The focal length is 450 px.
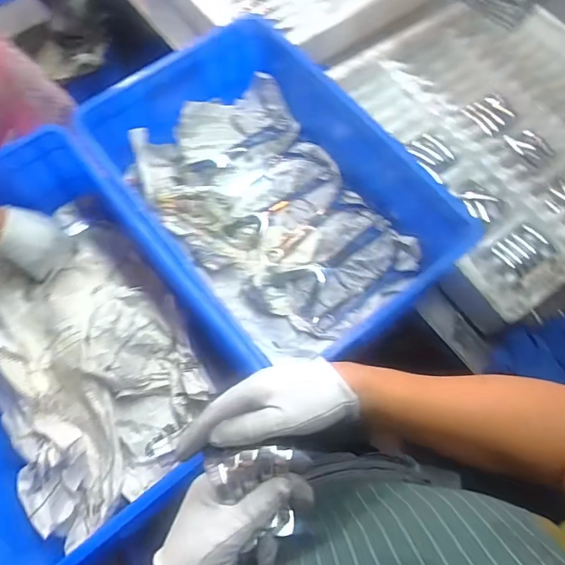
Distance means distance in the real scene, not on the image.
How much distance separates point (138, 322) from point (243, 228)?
22.0 centimetres

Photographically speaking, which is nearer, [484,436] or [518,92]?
[484,436]

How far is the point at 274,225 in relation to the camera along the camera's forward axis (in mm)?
743

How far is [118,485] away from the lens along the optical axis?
0.624 m

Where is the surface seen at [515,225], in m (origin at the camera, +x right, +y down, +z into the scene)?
(0.393, -0.097, 0.767)

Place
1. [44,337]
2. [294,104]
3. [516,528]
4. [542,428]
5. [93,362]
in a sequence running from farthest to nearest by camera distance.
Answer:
[294,104]
[44,337]
[93,362]
[542,428]
[516,528]

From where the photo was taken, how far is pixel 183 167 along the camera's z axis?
79.1cm

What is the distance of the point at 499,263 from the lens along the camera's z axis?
2.388 ft

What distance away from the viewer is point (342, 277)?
717mm

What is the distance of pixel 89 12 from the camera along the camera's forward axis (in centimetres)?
133.2

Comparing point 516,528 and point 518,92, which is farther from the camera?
point 518,92

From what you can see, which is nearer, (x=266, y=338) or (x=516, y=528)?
(x=516, y=528)

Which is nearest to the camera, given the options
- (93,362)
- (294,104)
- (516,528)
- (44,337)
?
(516,528)

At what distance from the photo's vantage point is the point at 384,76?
0.840 metres

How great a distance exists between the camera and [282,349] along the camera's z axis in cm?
68.7

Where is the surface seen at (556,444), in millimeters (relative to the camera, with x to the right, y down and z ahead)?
(198, 117, 328)

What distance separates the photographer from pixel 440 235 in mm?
693

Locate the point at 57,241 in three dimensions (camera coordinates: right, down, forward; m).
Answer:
(-0.350, -0.064, 0.704)

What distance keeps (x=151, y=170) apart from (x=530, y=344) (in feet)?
2.190

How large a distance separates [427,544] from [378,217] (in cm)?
56.0

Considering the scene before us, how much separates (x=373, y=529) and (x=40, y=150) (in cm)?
66.1

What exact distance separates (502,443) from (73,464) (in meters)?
0.524

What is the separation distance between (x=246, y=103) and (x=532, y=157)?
52.2 centimetres
